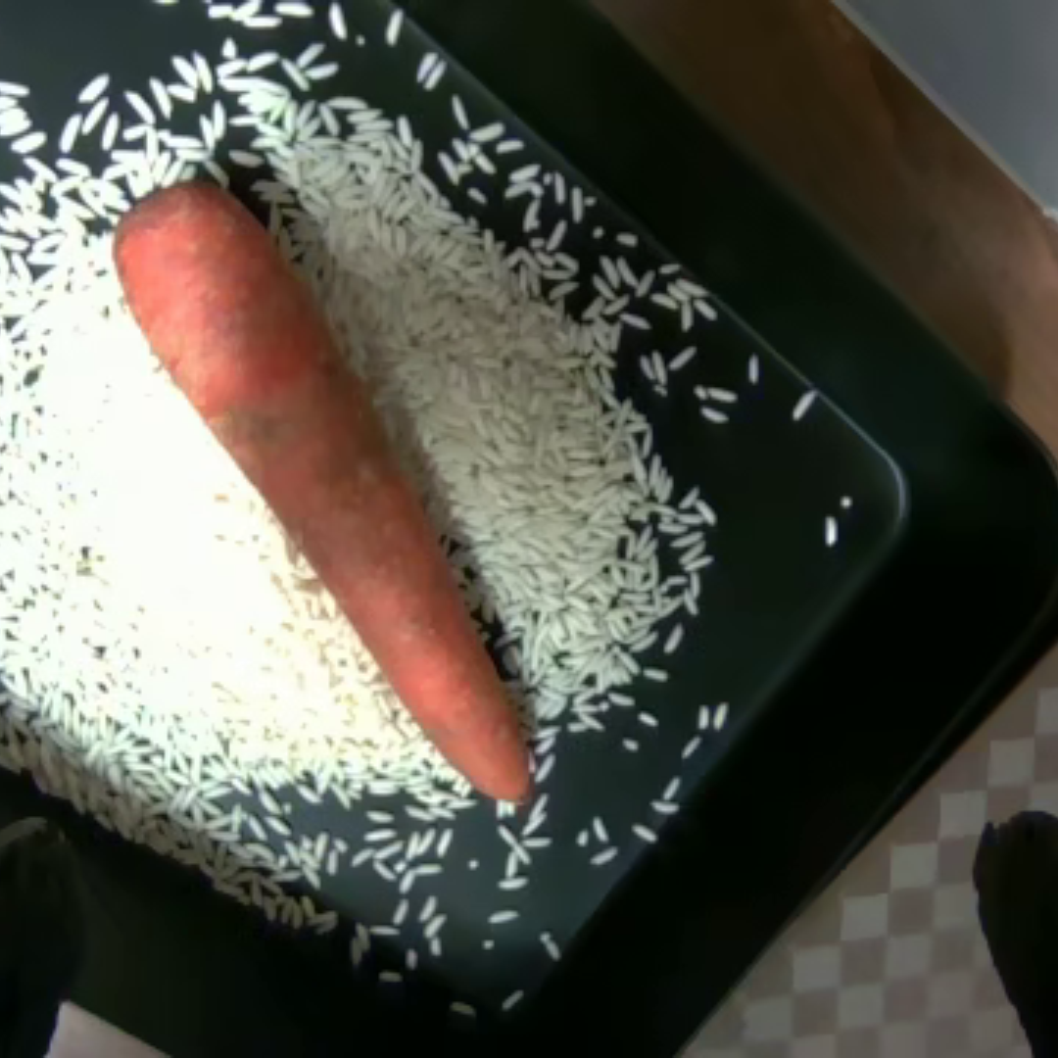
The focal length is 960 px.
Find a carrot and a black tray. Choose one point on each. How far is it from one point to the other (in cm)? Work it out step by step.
Carrot: at (227, 312), depth ≈ 15.8 cm
Black tray: at (853, 680), depth ≈ 21.1 cm
Difference across the image ≈ 14.0 cm
Depth difference = 21.1 − 15.8 = 5.3 cm
Straight-line distance = √(difference across the image² + depth difference²) = √(14.0² + 5.3²) = 15.0 cm
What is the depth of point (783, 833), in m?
0.20
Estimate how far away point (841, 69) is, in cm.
19.8
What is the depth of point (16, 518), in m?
0.18
